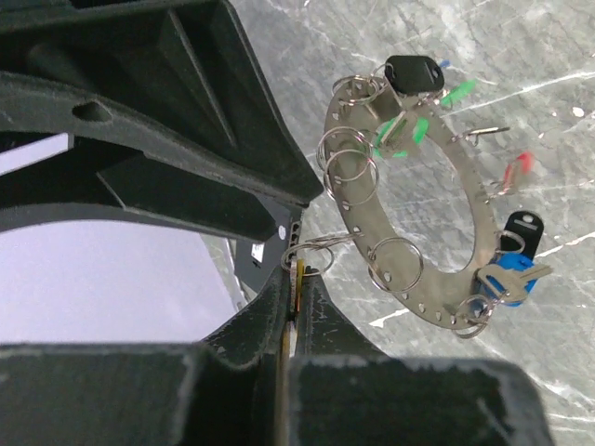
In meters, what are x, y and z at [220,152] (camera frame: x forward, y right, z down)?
(0.137, -0.026, -0.024)

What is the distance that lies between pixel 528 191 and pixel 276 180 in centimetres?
26.1

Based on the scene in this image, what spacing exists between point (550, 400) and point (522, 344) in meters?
0.054

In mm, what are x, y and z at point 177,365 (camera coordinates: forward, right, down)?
(34, -10, 12)

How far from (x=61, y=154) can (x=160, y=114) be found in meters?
0.058

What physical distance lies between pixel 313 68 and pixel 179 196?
0.323 metres

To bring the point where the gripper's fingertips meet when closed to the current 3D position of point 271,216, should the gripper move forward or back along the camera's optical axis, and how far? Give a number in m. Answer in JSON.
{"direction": "forward", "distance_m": 0.040}

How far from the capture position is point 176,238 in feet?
2.321

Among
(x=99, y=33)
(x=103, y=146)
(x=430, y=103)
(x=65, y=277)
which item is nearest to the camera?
(x=99, y=33)

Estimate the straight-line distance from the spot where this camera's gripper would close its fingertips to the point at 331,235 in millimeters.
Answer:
342

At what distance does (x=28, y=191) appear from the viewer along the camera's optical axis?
0.150 meters

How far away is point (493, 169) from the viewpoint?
33.2 cm

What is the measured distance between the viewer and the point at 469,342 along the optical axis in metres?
0.388

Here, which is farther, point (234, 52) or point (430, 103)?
point (430, 103)

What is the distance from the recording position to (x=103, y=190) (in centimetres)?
16.1

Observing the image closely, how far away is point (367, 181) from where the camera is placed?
0.174 m

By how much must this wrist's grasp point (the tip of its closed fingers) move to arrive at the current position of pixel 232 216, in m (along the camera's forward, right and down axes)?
(0.032, -0.030, -0.021)

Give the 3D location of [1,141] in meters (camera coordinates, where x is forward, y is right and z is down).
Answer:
(0.138, -0.098, -0.027)

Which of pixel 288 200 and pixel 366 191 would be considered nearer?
pixel 288 200

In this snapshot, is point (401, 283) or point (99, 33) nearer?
point (99, 33)

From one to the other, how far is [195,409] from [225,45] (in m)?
0.141

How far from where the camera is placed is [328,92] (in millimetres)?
439

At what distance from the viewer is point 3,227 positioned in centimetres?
15.4

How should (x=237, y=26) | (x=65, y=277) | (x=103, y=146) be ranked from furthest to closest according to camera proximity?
(x=65, y=277)
(x=103, y=146)
(x=237, y=26)

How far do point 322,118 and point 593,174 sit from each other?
0.269 metres

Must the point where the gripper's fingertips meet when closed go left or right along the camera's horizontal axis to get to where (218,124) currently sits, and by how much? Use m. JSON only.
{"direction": "left", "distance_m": 0.028}

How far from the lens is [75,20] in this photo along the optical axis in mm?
112
